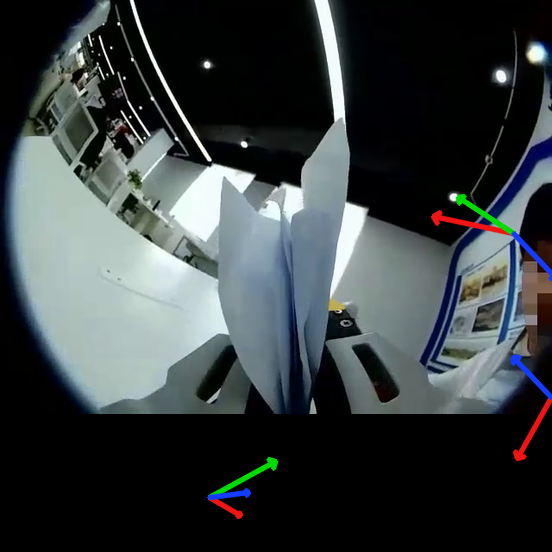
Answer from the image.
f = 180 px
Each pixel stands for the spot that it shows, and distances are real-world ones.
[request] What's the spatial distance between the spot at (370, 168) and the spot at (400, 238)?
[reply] About 1.17 meters, straight-line.
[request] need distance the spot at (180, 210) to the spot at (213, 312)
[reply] Roughly 4.06 meters.
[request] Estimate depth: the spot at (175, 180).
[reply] Maybe 4.65 meters.
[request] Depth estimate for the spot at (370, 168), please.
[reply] Approximately 2.43 meters.
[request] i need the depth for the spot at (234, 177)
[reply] I'd say 4.04 meters.
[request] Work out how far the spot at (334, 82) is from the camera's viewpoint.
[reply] I'd say 1.34 meters.
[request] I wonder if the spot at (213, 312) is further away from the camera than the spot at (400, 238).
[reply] No.
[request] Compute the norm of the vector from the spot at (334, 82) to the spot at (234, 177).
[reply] About 3.23 meters apart.
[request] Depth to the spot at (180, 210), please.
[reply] Roughly 3.82 meters.
